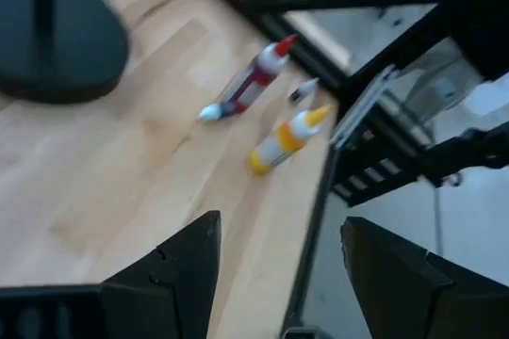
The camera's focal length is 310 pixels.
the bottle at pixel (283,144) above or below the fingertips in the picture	above
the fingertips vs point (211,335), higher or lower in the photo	higher
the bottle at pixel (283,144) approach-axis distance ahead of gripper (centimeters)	22.8
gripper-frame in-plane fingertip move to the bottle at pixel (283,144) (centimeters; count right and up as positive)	(1.8, -3.0)
